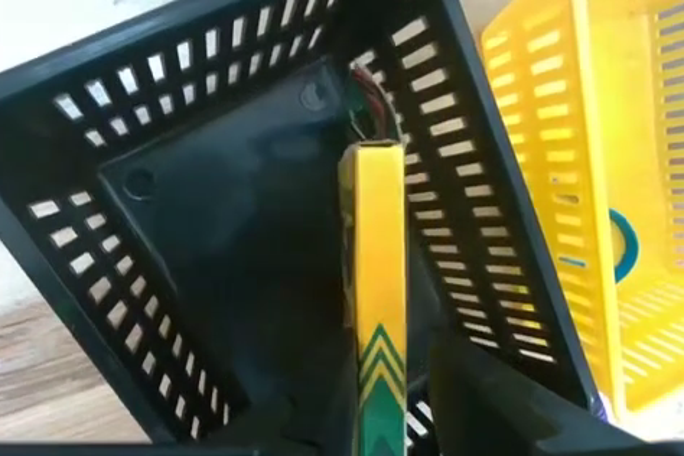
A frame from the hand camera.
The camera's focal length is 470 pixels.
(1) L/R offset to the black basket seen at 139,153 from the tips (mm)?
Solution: Lining my fingers up with the black basket seen at 139,153 takes a sideways move of 73 millimeters to the left.
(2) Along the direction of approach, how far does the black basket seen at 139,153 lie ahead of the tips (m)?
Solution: Looking down the gripper's axis, the fingertips are behind the black basket seen at 139,153 by 0.044 meters.
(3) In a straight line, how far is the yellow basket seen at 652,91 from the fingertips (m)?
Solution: Distance from the claw tips to the yellow basket seen at 652,91 is estimated at 0.187 meters.
